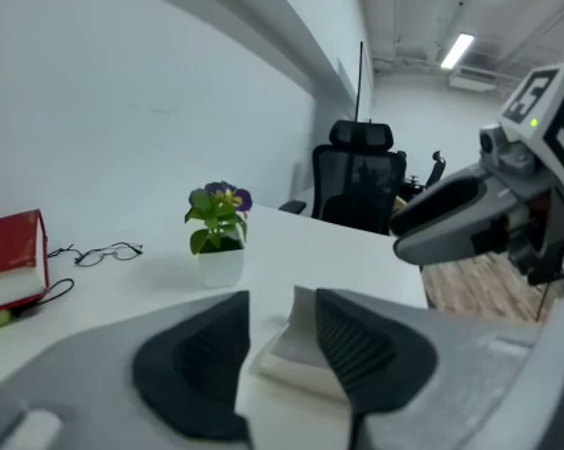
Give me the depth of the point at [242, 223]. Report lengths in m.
Around 0.277 meters
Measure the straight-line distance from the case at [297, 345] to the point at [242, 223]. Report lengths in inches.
Around 6.7 inches
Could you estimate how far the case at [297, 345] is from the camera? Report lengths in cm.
Around 21.4 centimeters
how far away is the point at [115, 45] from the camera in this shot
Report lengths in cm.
Around 21.7 centimeters
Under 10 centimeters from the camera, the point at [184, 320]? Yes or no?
Yes
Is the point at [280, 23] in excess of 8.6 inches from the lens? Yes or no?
Yes
